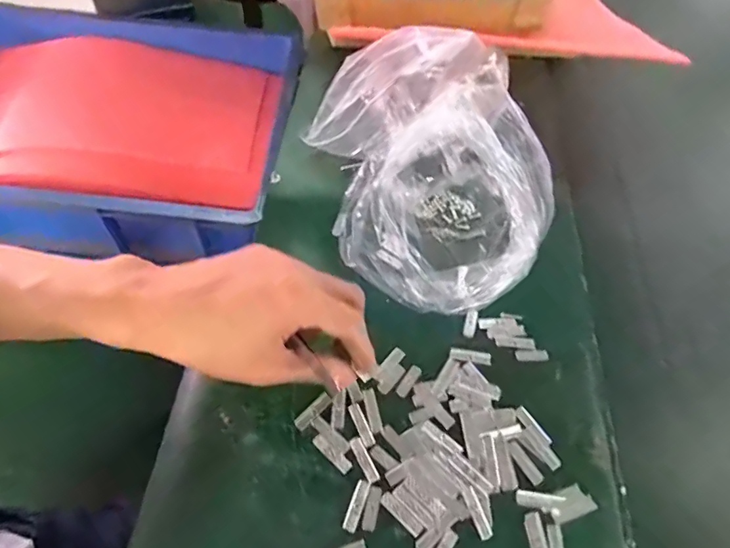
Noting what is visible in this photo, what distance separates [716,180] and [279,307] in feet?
4.309

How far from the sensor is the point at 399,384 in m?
0.360

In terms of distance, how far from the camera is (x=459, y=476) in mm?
324

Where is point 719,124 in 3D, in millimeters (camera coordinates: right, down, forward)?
(832, -350, 1170)

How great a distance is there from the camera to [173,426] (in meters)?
0.339

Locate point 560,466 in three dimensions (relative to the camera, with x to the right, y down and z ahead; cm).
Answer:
(13.0, 12.8, 33.1)

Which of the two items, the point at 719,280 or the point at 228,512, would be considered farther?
the point at 719,280

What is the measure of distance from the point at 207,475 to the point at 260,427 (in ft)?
0.141

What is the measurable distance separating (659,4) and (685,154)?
1.169 feet

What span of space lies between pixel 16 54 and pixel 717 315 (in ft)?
5.035

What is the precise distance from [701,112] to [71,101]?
52.87 inches

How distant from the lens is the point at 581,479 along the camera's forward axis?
328 mm

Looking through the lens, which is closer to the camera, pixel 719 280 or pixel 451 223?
pixel 451 223

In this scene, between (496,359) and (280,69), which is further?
(280,69)

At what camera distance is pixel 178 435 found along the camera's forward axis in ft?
1.101

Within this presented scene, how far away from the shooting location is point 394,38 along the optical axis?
1.368ft

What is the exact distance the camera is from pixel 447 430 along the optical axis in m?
0.344

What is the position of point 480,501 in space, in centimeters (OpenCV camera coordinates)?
(7.3, 14.3, 31.5)

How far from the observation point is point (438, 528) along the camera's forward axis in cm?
30.8

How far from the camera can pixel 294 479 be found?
1.053 ft

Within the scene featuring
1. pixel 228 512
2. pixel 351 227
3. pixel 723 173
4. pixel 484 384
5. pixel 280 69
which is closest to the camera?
pixel 228 512

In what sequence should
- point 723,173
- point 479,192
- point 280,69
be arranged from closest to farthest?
point 479,192
point 280,69
point 723,173

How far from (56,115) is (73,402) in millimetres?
468
